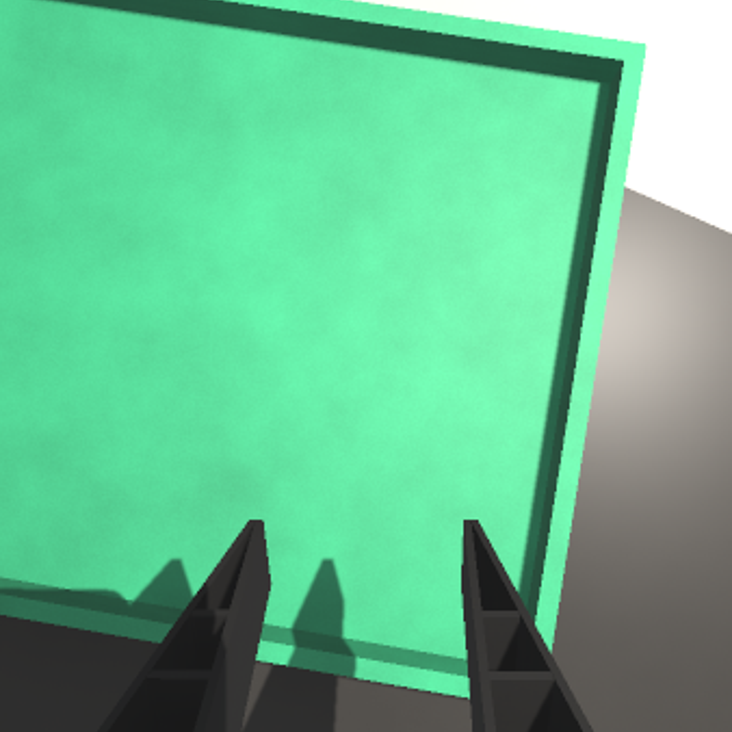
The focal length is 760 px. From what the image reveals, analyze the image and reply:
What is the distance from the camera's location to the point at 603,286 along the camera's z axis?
0.805ft

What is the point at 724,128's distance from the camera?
0.27 metres

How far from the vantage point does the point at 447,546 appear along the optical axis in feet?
0.86

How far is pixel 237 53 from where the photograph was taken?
0.28 m

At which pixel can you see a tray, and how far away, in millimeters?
(200, 302), 272 millimeters

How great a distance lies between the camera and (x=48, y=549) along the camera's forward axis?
0.886 feet

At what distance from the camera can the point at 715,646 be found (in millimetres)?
256

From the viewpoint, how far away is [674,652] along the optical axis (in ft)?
0.84

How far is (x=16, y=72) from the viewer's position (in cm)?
28.2
